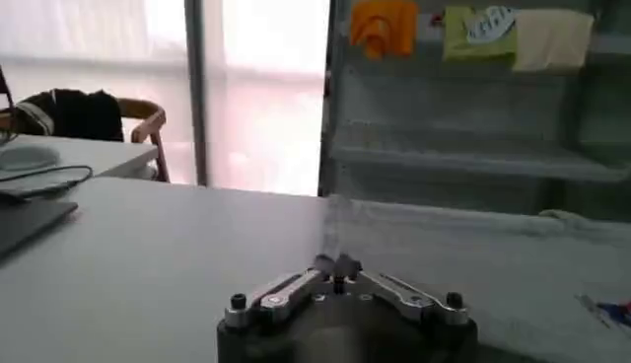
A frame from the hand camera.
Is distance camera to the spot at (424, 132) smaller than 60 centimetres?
no

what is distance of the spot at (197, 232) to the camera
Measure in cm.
approximately 39 centimetres

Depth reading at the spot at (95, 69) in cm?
approximately 167 centimetres

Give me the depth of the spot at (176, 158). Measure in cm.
approximately 178 centimetres

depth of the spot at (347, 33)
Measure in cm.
approximately 93 centimetres

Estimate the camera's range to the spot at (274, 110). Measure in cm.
approximately 159 centimetres

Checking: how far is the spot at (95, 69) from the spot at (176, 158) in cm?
approximately 60 centimetres

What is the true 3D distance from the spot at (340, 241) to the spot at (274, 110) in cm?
approximately 129 centimetres

